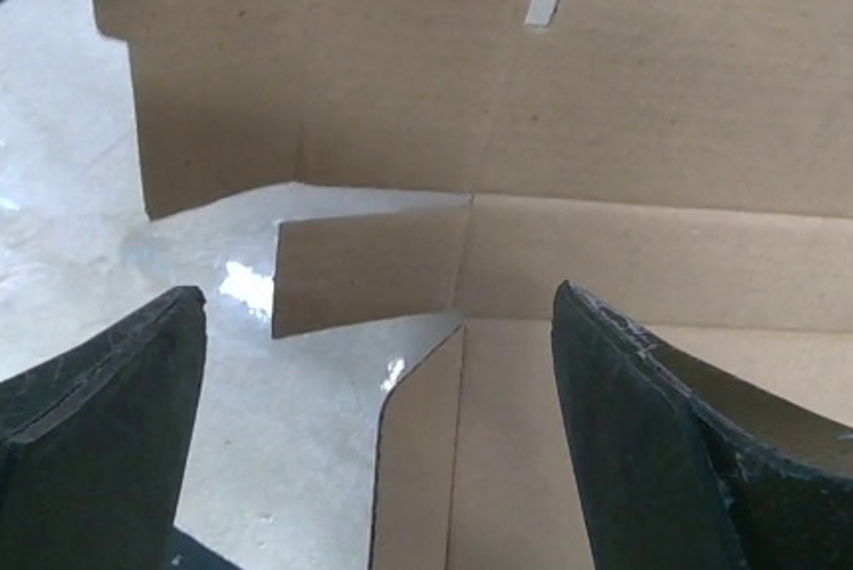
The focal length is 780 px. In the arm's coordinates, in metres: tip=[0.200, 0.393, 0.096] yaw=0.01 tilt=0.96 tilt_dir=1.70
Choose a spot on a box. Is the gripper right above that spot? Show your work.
Box: at (685, 20)
Going straight down, the gripper lands at: (382, 303)
Offset right in the picture: about 0.053 m
Offset up in the picture: about 0.045 m
Picture right, in the arm's axes = (cos(yaw), sin(yaw)) = (cos(0.01), sin(0.01)) = (1.000, 0.010)
Picture up, in the arm's axes = (-sin(yaw), cos(yaw)) = (-0.010, 1.000)
Move = offset right * picture right + offset up * picture up = 0.053 * (1.000, 0.010) + 0.045 * (-0.010, 1.000) = (0.053, 0.046) m
Target = tip + move = (0.200, 0.393) + (0.053, 0.046) = (0.253, 0.439) m
Distance to move = sqrt(0.053^2 + 0.046^2) = 0.070 m
Lined up (within 0.02 m)? 0.070 >= 0.02, so no
